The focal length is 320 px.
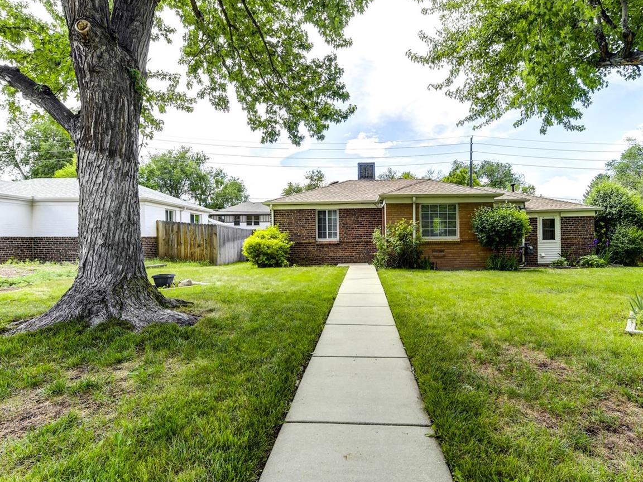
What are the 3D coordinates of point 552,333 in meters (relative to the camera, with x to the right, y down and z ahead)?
(3.05, 1.22, 3.85)

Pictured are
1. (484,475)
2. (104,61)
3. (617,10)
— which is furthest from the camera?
(617,10)

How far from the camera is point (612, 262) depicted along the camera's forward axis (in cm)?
1235

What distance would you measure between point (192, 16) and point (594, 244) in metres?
16.4

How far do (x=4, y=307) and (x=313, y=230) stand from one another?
9.09 m

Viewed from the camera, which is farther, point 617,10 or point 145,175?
point 145,175

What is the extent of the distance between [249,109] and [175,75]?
6.23 ft

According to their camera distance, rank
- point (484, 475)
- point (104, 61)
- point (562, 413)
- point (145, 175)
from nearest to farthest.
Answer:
1. point (484, 475)
2. point (562, 413)
3. point (104, 61)
4. point (145, 175)

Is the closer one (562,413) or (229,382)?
(562,413)

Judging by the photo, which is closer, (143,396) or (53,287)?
(143,396)

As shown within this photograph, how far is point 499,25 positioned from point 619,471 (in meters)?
7.36

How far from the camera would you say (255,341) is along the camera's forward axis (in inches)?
155

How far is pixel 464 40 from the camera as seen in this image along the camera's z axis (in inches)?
255

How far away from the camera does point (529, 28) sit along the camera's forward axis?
14.2 feet

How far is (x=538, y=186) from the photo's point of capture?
37483 millimetres

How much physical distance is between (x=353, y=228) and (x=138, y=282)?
9.40 m

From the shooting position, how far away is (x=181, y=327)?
14.8ft

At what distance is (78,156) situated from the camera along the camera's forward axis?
4.78m

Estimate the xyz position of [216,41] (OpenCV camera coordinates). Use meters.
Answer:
(-2.30, -4.58, 7.72)

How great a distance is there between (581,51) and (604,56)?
1.39 feet

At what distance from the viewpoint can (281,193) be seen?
4460 cm

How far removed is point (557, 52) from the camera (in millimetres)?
4365

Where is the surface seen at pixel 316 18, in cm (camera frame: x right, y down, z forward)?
(-2, -419, 609)
